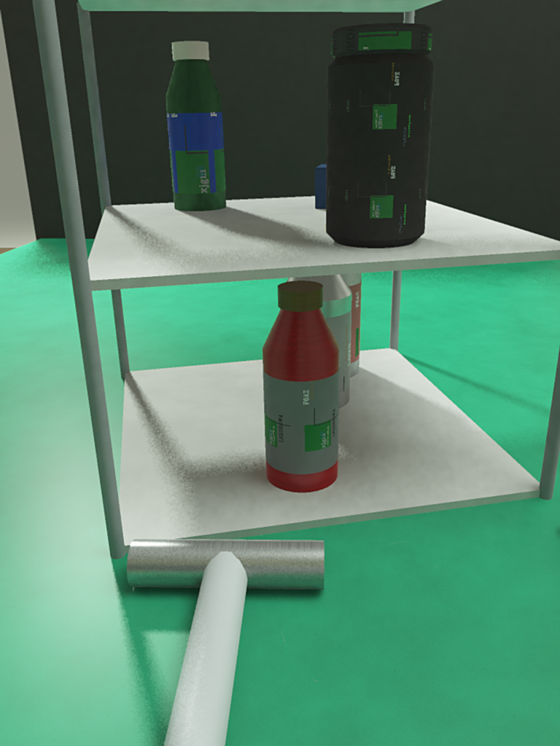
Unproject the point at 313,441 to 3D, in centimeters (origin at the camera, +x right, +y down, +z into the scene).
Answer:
(2.3, 4.6, 44.9)

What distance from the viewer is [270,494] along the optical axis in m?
0.462

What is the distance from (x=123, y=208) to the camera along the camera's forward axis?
601mm

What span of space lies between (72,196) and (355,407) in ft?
1.102

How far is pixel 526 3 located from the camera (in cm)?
116.2

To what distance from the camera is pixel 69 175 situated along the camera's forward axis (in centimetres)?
32.4

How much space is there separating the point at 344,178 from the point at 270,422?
168 millimetres

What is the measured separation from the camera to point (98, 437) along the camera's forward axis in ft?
1.235

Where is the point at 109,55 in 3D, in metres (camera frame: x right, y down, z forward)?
(-0.334, -0.620, 1.293)

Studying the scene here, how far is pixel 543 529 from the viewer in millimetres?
427

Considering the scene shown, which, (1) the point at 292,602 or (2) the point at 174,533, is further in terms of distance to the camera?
(2) the point at 174,533

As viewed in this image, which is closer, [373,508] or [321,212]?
[373,508]

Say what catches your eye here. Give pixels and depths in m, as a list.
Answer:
- bottle (301, 392): 0.434 m

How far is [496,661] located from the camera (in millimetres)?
327

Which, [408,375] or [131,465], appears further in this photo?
[408,375]

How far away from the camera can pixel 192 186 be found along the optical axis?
0.568 metres

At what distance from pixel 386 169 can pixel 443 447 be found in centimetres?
23.1

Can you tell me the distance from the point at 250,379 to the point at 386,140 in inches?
12.74
